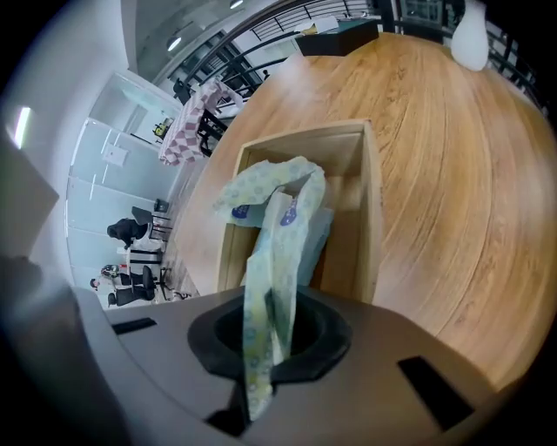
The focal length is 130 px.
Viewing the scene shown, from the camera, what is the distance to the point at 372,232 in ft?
0.20

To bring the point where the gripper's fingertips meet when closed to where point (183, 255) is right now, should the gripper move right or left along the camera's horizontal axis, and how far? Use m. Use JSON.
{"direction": "left", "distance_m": 0.250}

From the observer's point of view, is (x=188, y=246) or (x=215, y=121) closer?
(x=188, y=246)

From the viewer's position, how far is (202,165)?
204.7 cm

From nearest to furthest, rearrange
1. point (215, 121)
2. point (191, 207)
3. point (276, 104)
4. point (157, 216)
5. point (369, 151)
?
1. point (369, 151)
2. point (276, 104)
3. point (191, 207)
4. point (215, 121)
5. point (157, 216)

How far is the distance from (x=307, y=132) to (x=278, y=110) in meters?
0.21

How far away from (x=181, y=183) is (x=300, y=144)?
3191mm

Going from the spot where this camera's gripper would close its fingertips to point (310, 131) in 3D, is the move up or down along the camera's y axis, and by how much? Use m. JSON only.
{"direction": "up", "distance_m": 0.122}

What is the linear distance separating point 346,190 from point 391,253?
0.278 feet

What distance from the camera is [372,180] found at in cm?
6.4

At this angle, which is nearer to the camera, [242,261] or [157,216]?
[242,261]

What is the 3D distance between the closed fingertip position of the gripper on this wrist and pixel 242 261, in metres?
0.03

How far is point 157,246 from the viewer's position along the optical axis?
2161 millimetres

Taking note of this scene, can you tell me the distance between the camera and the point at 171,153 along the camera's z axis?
0.91 metres

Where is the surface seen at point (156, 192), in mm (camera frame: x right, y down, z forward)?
(-2763, -615, 2395)

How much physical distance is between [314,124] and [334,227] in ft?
0.56

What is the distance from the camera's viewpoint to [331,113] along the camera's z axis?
17.1 centimetres

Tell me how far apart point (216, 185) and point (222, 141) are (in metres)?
0.14

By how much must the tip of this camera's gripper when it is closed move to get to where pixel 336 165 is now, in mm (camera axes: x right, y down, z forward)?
(73, -112, 23)

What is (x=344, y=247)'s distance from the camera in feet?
0.43

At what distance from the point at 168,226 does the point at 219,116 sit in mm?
2485

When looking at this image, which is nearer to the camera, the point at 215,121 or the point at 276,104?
the point at 276,104

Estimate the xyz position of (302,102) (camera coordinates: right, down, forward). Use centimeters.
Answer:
(5.2, -23.0, 20.5)

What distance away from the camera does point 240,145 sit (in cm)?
26.6

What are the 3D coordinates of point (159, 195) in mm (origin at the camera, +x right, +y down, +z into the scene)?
(-2732, -565, 2485)

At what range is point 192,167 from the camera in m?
2.27

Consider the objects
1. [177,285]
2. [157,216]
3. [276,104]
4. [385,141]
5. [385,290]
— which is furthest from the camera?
[157,216]
